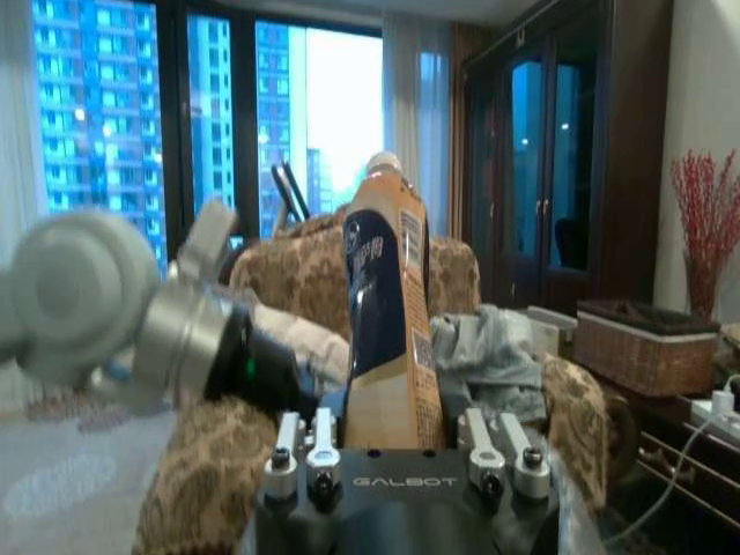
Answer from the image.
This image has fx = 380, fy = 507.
The z-distance from the camera to the surface at (611, 165) is 2.0 m.
For the surface at (5, 409) versus the surface at (280, 79), the deeper object is the surface at (280, 79).
The picture puts the surface at (183, 138) at a depth of 3.2 m.
Straight-line distance, the surface at (556, 184) to the surface at (611, 165): 0.4 m.
